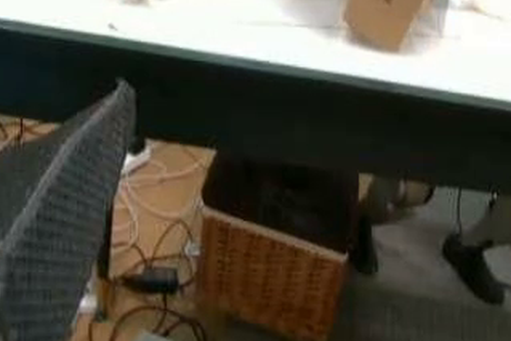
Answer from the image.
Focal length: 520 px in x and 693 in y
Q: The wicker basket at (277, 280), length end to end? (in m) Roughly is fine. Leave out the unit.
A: 0.29
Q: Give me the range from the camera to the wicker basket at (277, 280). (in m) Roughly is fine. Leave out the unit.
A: 1.07
